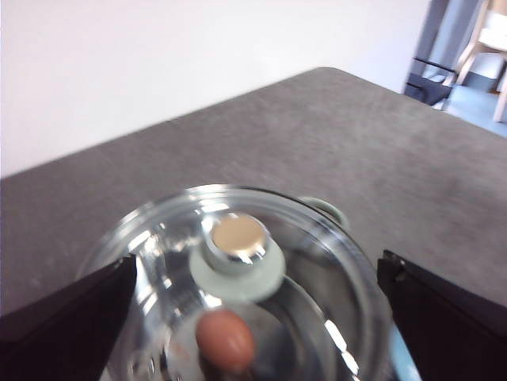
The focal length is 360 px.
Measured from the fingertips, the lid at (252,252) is 12.2 centimetres away.
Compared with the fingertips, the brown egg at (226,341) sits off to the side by 2.9 centimetres left.
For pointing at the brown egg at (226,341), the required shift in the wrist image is down.
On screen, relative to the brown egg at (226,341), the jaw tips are higher.
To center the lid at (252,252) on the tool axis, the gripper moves 0.5 centimetres left and 5.8 centimetres down.
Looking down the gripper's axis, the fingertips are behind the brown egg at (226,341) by 13.4 centimetres.
